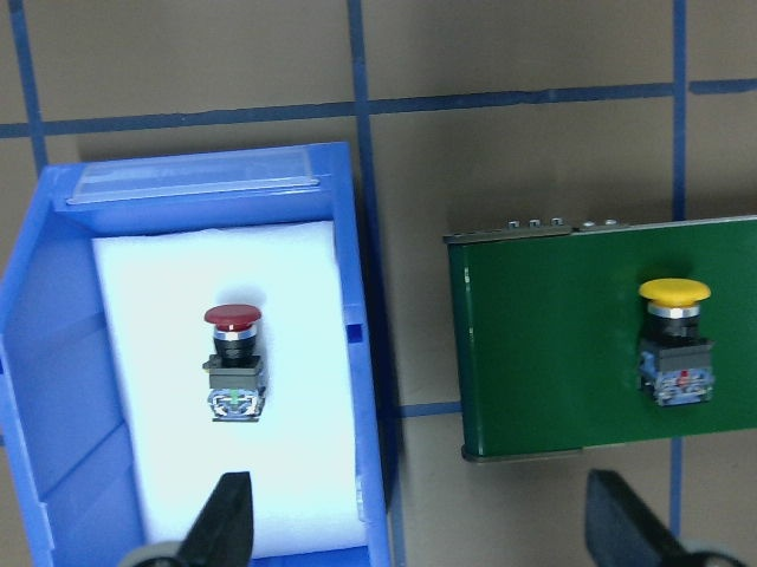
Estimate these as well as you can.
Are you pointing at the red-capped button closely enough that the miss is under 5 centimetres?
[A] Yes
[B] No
B
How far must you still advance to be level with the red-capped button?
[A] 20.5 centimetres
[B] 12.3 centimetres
A
